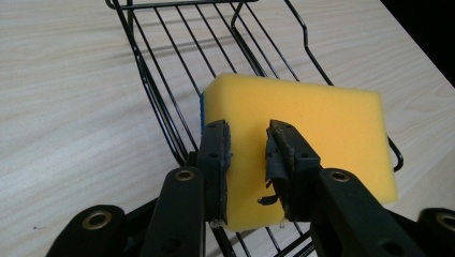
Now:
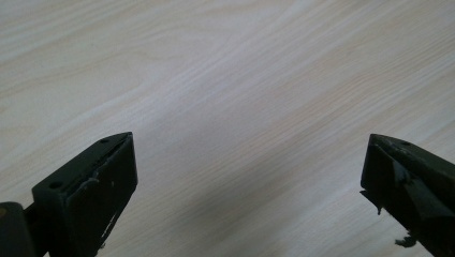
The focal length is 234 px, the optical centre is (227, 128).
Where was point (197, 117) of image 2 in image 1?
out of view
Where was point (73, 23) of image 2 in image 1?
out of view
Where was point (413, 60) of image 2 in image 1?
out of view
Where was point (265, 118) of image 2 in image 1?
out of view
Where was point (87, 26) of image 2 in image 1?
out of view
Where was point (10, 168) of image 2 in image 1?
out of view
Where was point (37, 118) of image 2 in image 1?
out of view
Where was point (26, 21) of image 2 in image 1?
out of view
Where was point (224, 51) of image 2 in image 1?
out of view
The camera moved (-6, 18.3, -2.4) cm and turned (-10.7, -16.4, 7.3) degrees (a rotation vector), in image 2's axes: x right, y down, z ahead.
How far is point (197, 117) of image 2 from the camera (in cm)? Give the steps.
In image 1: out of view, so can't triangulate
Estimated depth ≈ 15.0 cm
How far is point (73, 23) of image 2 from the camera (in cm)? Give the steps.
In image 1: out of view, so can't triangulate
Estimated depth ≈ 16.4 cm
